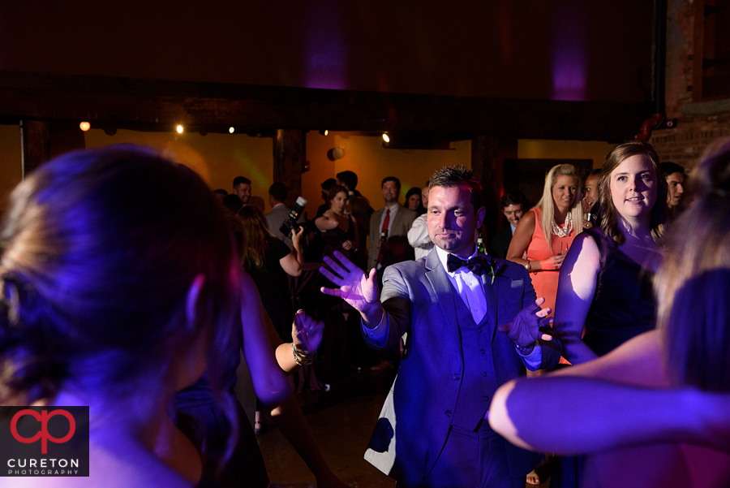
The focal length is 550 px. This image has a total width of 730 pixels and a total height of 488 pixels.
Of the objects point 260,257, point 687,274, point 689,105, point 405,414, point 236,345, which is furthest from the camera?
point 689,105

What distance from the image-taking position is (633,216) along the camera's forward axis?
6.33ft

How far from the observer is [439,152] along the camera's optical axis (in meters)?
9.23

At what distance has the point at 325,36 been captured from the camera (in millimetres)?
6496

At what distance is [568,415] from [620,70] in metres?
8.46

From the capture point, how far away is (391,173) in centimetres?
919

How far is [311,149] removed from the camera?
8.53 metres

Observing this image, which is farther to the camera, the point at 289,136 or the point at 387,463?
the point at 289,136

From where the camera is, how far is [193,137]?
808 centimetres

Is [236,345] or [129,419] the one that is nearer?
[129,419]

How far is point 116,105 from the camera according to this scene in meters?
5.86

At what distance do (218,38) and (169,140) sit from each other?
2329mm

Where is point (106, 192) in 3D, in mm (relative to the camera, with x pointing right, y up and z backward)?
(-282, 56, -599)

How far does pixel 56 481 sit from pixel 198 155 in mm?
7874

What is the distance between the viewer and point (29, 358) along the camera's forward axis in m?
0.60

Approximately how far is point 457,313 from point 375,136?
7.52 metres

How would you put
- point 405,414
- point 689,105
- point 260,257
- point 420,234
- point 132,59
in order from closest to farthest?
point 405,414, point 260,257, point 420,234, point 132,59, point 689,105

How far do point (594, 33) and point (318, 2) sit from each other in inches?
156

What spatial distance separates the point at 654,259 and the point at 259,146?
7226 mm

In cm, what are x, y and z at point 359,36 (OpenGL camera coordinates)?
(-6, 250, -664)

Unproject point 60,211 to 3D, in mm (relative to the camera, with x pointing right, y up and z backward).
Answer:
(-325, 35, -585)

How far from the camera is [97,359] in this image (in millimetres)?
604

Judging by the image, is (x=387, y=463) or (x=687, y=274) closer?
(x=687, y=274)
